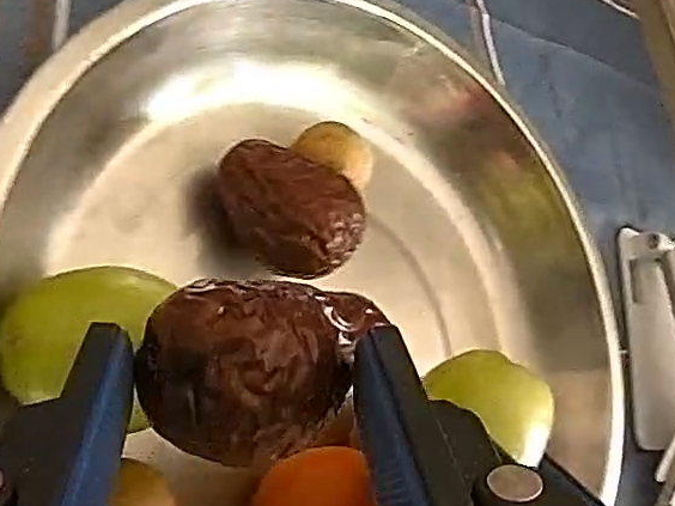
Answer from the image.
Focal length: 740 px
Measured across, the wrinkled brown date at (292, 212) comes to 3.0 cm.
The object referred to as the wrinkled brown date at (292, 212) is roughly 4.2 cm long.
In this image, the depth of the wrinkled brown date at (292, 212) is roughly 19.3 cm.
